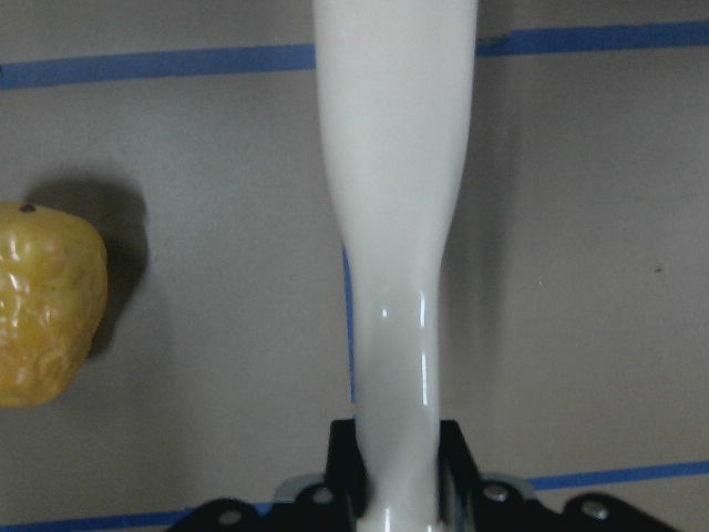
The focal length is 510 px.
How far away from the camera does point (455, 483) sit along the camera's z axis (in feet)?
0.398

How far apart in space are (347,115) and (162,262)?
137mm

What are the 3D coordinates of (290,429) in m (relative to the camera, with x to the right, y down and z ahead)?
(-0.037, 0.087, 0.268)

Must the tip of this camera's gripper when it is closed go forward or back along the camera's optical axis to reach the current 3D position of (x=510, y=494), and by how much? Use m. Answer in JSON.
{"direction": "back", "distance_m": 0.047}

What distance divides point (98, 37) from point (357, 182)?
137mm

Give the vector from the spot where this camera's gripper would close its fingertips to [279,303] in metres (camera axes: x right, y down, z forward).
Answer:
(-0.050, -0.041, 0.084)

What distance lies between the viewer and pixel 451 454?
0.134 metres

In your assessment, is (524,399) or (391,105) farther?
(524,399)

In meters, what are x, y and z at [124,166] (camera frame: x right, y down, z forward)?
(-0.100, -0.041, 0.216)

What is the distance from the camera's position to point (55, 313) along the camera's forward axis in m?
0.193

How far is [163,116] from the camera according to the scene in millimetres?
211

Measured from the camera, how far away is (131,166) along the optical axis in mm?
217

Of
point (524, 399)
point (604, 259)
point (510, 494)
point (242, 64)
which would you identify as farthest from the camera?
point (524, 399)

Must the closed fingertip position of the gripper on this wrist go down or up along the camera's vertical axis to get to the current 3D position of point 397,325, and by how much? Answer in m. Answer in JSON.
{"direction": "up", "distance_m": 0.043}

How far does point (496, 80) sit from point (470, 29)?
0.296ft

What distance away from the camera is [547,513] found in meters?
0.112

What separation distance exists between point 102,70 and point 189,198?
0.197 ft

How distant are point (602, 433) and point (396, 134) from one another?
0.236 meters

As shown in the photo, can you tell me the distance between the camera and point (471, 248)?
24.2 centimetres

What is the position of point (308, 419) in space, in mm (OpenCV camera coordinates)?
(-27, 82, 267)

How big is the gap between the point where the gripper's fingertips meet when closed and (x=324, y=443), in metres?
0.123

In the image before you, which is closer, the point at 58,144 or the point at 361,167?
the point at 361,167

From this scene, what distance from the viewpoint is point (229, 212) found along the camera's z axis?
22.7cm

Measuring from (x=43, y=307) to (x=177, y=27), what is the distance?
0.390 feet

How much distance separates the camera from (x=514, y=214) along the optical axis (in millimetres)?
237

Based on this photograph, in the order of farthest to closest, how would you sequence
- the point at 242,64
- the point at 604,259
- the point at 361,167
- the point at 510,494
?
the point at 604,259
the point at 242,64
the point at 361,167
the point at 510,494
